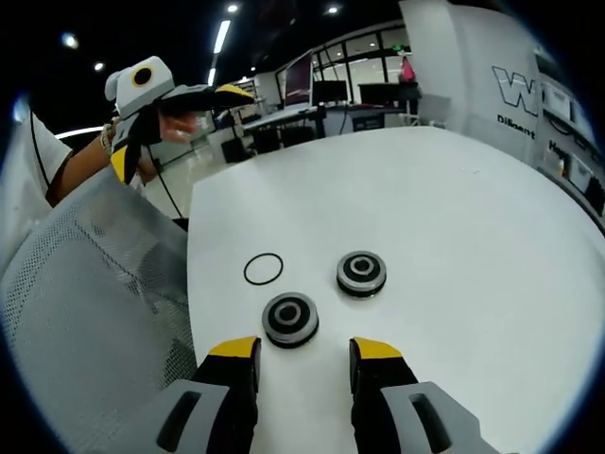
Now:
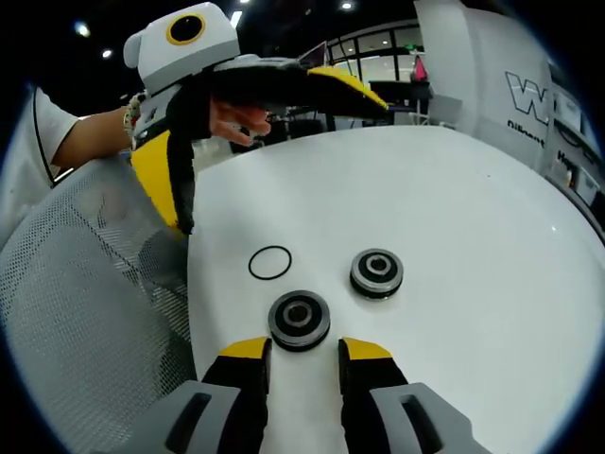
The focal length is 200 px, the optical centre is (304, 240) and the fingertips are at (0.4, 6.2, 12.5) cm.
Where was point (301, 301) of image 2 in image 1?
[291, 302]
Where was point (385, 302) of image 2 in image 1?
[369, 300]
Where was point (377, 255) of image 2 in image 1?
[361, 257]
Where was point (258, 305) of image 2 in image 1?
[253, 307]
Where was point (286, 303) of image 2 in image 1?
[278, 304]
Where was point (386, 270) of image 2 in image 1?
[369, 271]
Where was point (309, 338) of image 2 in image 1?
[298, 335]
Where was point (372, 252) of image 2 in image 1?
[357, 254]
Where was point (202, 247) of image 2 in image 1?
[199, 255]
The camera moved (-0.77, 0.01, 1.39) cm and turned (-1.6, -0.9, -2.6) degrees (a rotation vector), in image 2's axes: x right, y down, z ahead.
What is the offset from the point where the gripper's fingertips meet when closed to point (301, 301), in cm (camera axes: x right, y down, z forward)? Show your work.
Same point in image 1: (291, 302)
Lens distortion: small
Without the rotation = (291, 302) rotated by (1.6, 0.9, 2.6) degrees = (292, 295)
Disparity in x = 292 - 301 = -9 px, too small to triangulate
Depth ≈ 13.2 cm
Right of the camera = (x - centre x) * depth / focal length = (301 - 304) * 13.2 / 200 = -0.2 cm
Down from the camera = (y - centre y) * depth / focal length = (301 - 240) * 13.2 / 200 = 4.0 cm
Offset = (right, down, depth) - fingertips = (-0.2, 4.0, 13.2) - (0.4, 6.2, 12.5) = (-0.6, -2.2, 0.7) cm
Between the fingers? no
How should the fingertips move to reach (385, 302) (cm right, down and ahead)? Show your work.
Same point in image 1: (369, 300)
Lens distortion: too large to triangulate
Depth ≈ 14.2 cm
Right of the camera ≈ 6.3 cm
Down from the camera ≈ 4.8 cm
Offset = (right, down, depth) - fingertips = (6.3, 4.8, 14.2) - (0.4, 6.2, 12.5) = (5.9, -1.4, 1.7) cm
Between the fingers? no
